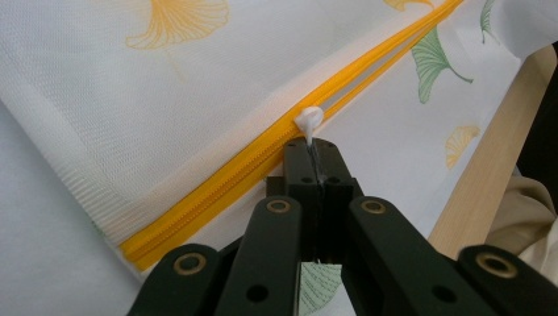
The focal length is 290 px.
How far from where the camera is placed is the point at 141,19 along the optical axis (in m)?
0.119

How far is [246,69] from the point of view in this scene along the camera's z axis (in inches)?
4.98

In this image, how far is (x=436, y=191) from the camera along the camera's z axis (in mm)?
204

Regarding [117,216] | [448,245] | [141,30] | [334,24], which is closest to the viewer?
[117,216]

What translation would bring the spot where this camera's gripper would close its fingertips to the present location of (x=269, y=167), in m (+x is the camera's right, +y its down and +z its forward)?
(-0.014, 0.002, 0.011)

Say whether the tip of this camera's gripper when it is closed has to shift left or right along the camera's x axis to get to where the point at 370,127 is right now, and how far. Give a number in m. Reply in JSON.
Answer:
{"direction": "right", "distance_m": 0.047}

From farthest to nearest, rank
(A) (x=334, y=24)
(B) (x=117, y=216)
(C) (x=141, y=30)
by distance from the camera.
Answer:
(A) (x=334, y=24) → (C) (x=141, y=30) → (B) (x=117, y=216)

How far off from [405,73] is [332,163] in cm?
14.4

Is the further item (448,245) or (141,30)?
(448,245)

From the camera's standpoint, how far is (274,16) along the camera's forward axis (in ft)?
0.485

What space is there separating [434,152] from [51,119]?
22.2 centimetres

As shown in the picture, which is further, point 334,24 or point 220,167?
point 334,24

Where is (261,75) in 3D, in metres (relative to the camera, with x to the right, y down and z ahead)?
(-0.008, -0.038, 0.132)

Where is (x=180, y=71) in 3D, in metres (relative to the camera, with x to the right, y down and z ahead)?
(-0.036, -0.031, 0.103)

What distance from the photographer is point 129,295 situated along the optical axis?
0.089m

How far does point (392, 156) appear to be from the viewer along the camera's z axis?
0.184 metres

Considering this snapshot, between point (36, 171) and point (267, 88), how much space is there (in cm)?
9.3

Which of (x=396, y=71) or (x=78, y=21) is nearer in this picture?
(x=78, y=21)

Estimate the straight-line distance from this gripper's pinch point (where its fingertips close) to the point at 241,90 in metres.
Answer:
0.042

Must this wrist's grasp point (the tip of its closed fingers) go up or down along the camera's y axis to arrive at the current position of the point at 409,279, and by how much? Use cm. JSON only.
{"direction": "down", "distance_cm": 1.9}

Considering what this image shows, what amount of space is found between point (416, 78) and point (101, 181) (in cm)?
20.7

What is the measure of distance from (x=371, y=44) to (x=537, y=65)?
35.7 centimetres

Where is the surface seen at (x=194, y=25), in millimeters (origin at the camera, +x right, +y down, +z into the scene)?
(-39, -60, 129)

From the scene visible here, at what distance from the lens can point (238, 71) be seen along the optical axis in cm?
12.3

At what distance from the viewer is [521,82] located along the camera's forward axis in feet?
1.151

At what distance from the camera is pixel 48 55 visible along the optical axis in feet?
0.327
